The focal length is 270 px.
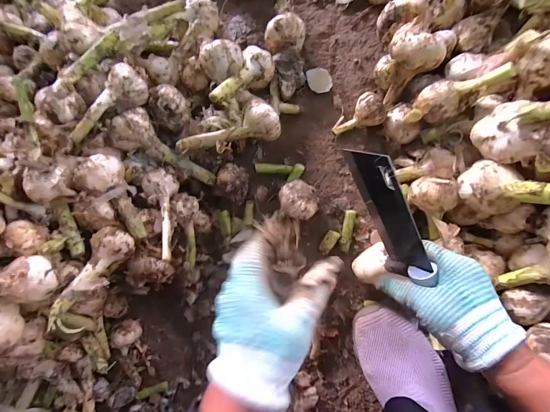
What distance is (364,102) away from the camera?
1.209 feet

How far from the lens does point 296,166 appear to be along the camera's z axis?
1.298ft

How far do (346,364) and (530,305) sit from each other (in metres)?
0.231

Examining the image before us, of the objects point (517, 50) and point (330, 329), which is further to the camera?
point (330, 329)

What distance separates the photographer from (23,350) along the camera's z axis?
301 mm

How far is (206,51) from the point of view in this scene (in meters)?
0.341

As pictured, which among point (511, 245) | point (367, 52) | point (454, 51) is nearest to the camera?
point (511, 245)

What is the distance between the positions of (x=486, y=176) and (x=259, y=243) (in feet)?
0.828

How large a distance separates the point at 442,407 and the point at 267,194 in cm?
34.1

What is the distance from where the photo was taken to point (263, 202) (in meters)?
0.416

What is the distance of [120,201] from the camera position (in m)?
0.331

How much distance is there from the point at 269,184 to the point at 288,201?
72 mm

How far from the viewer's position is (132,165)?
354mm

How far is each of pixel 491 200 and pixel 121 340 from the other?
501mm

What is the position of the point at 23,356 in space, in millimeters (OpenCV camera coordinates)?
(-280, 168, 305)

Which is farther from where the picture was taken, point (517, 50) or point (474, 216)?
point (474, 216)

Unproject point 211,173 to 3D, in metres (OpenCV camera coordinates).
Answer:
(-0.088, -0.045, 0.378)

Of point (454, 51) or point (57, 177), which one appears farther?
point (454, 51)

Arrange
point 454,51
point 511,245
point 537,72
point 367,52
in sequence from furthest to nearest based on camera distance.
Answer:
1. point 367,52
2. point 454,51
3. point 511,245
4. point 537,72

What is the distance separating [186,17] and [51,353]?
0.481m

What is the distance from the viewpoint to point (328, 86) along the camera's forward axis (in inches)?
16.03

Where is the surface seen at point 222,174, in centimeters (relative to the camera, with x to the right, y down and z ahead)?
(-7.2, -4.4, 37.9)

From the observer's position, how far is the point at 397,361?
33.6 centimetres
